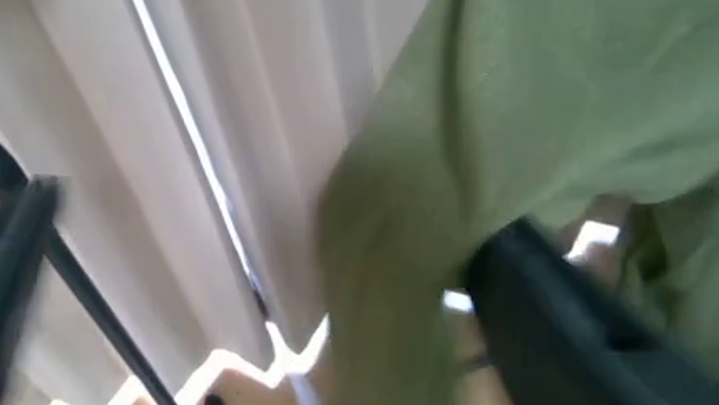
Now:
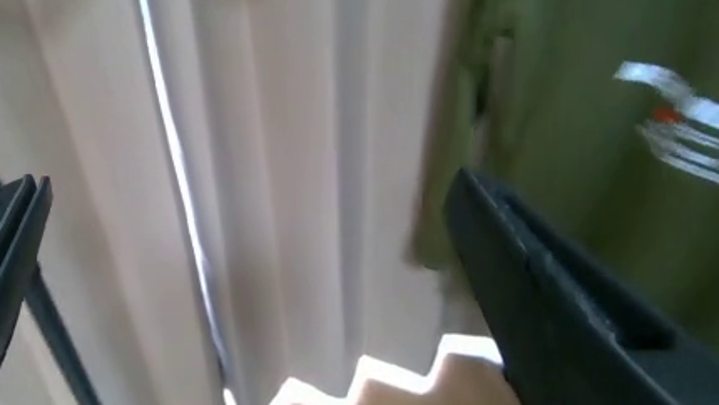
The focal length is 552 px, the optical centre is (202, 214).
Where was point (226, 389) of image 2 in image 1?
[268, 321]
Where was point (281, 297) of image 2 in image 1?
[309, 228]
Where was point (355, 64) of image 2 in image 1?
out of view
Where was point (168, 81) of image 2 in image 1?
[158, 29]
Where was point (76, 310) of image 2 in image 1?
[112, 261]
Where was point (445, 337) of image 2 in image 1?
hidden
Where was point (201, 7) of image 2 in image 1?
out of view
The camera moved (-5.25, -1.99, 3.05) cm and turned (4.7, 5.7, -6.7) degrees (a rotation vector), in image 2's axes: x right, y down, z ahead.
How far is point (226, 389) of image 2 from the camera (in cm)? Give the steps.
Same point in image 1: (268, 321)
Lens distortion: small
Without the rotation = (268, 321) rotated by (-4.7, -5.7, 6.7) degrees = (198, 372)
Shift in x = 198 - 226 = -28 px
Pixels from centre = 198 - 202 = -4 px
Depth = (focal length · move right - pixels from centre · move ahead) / shift = (552 · (-5.25) - (-4) · 3.05) / (-28) = (-2898 - (-12.2)) / (-28) = -2885.8 / (-28) = 103.1 cm
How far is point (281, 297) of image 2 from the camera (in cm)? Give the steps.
Same point in image 1: (309, 228)
Lens distortion: small
Without the rotation = (309, 228) rotated by (-4.7, -5.7, 6.7) degrees = (249, 282)
Shift in x = 249 - 281 = -32 px
Pixels from centre = 249 - 202 = 47 px
Depth = (focal length · move right - pixels from centre · move ahead) / shift = (552 · (-5.25) - 47 · 3.05) / (-32) = (-2898 - 143.35) / (-32) = -3041.35 / (-32) = 95.0 cm
